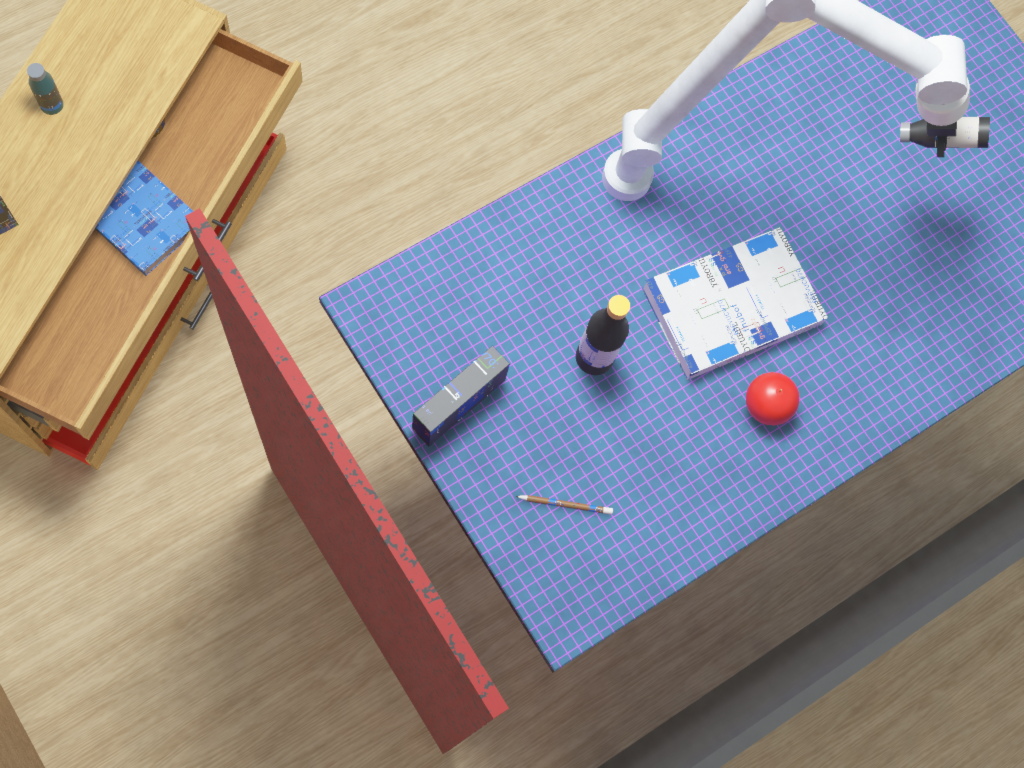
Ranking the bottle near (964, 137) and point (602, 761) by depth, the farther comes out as point (602, 761).
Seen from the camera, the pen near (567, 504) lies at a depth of 6.6 feet.
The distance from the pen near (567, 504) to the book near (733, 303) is 1.4 feet.
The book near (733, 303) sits 6.9 feet from the camera.
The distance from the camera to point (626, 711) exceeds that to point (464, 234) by 2.1 feet.
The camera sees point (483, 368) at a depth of 6.5 feet.
